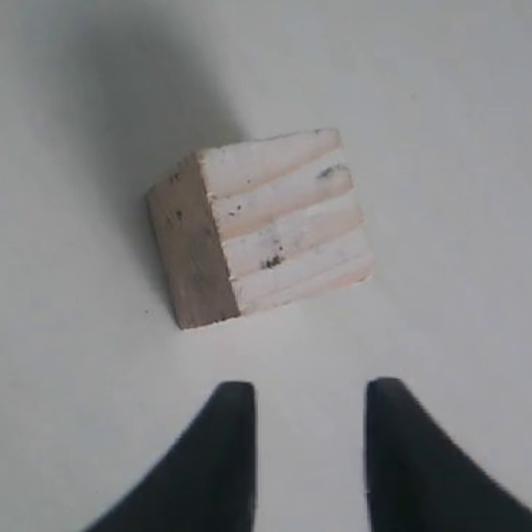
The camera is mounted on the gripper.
Q: How far sideways must you move the gripper to be aligned with the large pale wooden cube at (255,220)? In centimeters, please. Answer in a sentence.
A: Seen from the wrist camera, the large pale wooden cube at (255,220) is offset from the fingertips by 1.4 centimetres left.
